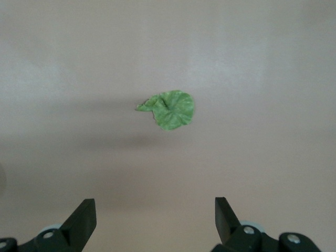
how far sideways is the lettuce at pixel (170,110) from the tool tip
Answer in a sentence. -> The left/right displacement of the lettuce at pixel (170,110) relative to the tool tip is 0.019 metres to the right.
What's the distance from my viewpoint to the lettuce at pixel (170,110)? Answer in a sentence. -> The picture puts the lettuce at pixel (170,110) at a depth of 0.549 metres.
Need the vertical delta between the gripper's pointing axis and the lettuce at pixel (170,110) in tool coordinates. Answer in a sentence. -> In end-effector coordinates, the vertical delta from the gripper's pointing axis to the lettuce at pixel (170,110) is 0.060 metres up.
